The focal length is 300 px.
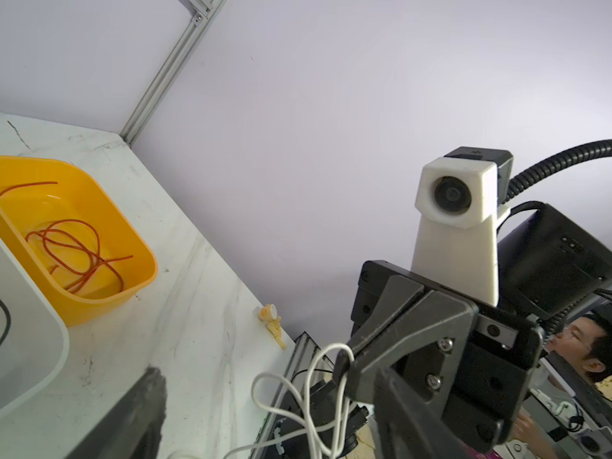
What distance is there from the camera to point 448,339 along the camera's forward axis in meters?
0.17

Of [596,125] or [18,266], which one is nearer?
[18,266]

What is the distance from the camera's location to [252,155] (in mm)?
762

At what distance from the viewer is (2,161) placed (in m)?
0.35

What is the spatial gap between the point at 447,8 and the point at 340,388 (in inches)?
29.29

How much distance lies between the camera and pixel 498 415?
0.17 meters

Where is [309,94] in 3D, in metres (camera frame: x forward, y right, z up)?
(0.711, 0.005, 0.305)

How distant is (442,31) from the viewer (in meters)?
0.64

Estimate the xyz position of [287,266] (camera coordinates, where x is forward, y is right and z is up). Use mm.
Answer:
(789, -55, -89)

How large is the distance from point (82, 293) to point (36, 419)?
0.515 ft

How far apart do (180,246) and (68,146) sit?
0.30 m

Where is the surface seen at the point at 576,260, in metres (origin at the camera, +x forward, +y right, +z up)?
(0.212, 0.170, -0.018)

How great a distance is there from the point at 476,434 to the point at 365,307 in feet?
0.29

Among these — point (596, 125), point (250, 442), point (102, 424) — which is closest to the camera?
point (102, 424)

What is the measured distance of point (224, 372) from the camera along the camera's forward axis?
502 millimetres

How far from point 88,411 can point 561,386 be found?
30.91 inches

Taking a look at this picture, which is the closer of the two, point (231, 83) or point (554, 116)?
point (554, 116)

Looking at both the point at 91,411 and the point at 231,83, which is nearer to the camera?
the point at 91,411

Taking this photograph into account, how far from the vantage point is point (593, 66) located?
0.60 meters

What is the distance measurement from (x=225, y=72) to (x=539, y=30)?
0.67m

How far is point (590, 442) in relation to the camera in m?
0.67

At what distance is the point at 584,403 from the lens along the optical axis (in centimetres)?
55.8

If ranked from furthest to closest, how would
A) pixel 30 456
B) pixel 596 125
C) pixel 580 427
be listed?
1. pixel 580 427
2. pixel 596 125
3. pixel 30 456
